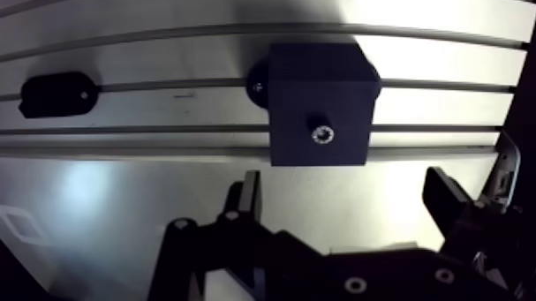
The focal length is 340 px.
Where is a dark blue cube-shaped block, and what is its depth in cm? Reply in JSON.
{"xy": [318, 110], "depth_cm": 23.3}
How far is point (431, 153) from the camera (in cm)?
33.9
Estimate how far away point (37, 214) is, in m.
0.411
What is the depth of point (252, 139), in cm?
33.7
